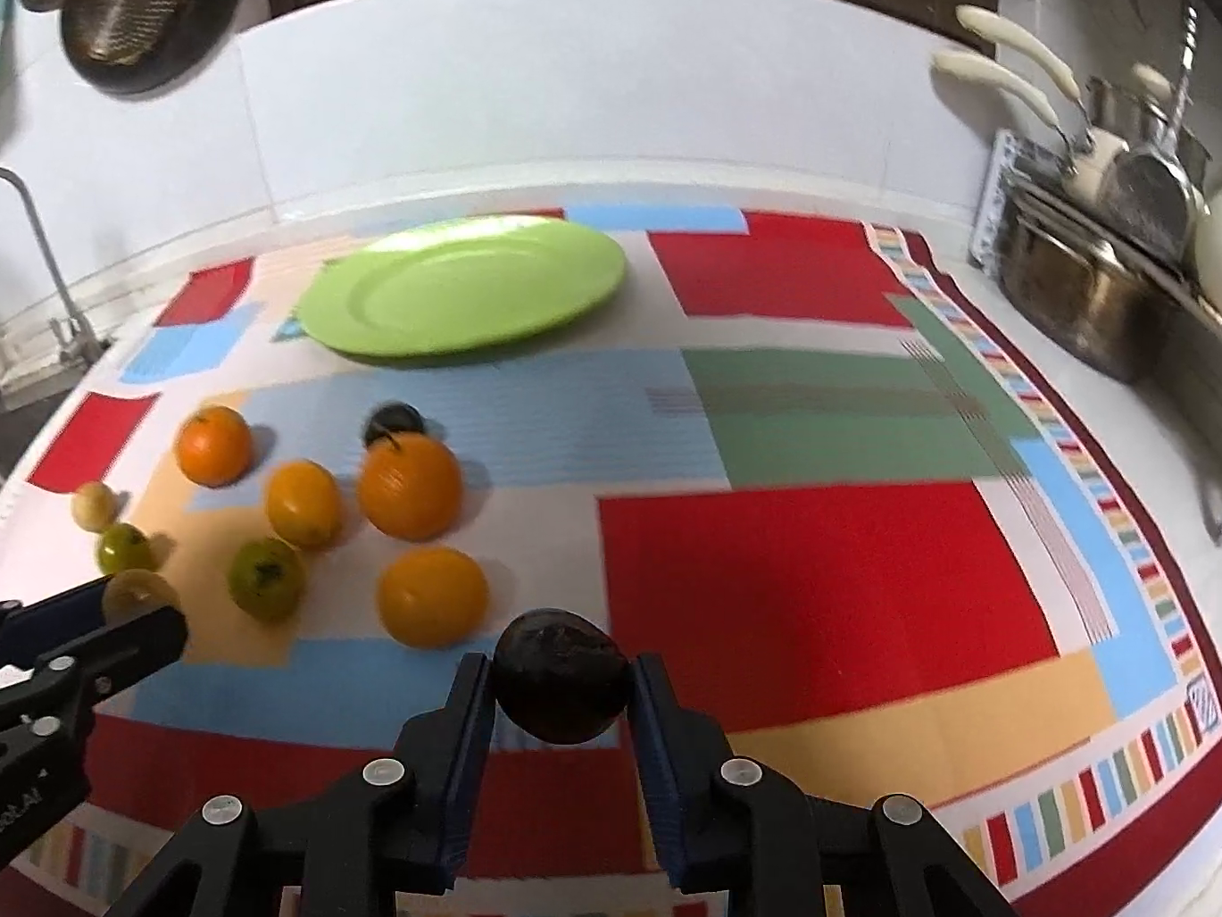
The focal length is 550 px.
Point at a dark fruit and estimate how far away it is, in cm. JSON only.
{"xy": [560, 673], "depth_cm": 10.2}
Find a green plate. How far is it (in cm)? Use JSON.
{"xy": [451, 287], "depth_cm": 34.5}
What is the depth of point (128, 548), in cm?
18.4
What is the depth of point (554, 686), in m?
0.102
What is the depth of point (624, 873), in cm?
12.5
